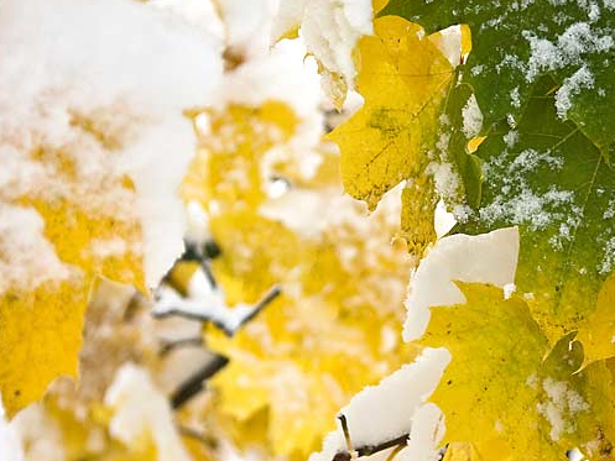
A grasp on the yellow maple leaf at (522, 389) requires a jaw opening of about 74 millimetres.
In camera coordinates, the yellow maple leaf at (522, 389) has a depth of 442 millimetres.
